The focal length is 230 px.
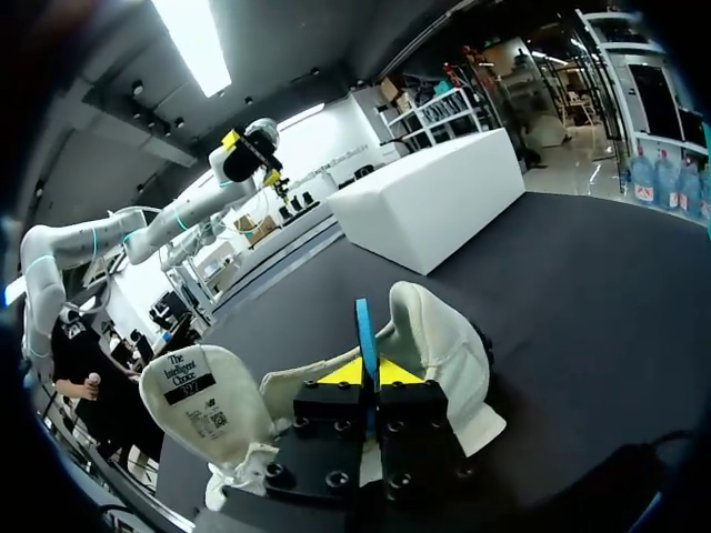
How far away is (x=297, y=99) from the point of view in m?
3.62

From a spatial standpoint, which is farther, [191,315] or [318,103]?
[318,103]

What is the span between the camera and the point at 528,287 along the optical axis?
0.706 feet

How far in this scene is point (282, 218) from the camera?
3.87 metres

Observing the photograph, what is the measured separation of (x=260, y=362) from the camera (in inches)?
14.35

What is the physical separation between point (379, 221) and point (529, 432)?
1.068 feet

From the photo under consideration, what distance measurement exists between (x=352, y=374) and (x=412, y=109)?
4302mm

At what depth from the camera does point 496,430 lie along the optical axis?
0.12 meters

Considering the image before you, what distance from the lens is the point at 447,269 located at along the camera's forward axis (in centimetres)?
32.4

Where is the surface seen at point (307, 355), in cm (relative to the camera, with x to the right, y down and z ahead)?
(-9.5, 12.1, 31.7)

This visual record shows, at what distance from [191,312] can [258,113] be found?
13.084 ft

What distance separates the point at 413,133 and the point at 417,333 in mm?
4531

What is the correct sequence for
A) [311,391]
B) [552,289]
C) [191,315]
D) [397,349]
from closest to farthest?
[311,391]
[397,349]
[552,289]
[191,315]

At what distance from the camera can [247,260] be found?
1.86m

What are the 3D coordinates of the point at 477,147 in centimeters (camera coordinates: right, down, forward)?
(16.8, -20.2, 30.6)

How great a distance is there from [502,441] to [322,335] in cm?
28.4

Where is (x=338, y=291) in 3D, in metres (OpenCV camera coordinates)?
(-0.064, 0.035, 0.442)

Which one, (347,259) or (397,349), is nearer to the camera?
(397,349)

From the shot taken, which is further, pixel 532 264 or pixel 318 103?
pixel 318 103

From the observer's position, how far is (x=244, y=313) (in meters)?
0.66

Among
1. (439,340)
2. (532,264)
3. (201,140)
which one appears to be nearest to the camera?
(439,340)

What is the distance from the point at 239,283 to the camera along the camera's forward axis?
1.17 m

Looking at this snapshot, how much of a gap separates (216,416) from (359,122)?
5315 mm
